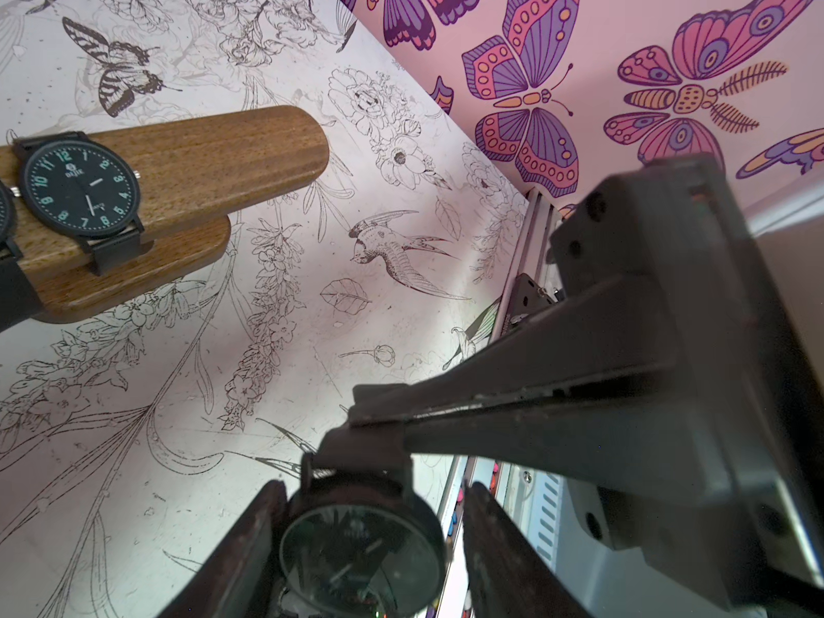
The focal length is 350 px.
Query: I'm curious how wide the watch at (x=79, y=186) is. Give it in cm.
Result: 4
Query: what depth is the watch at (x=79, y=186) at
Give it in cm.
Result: 15
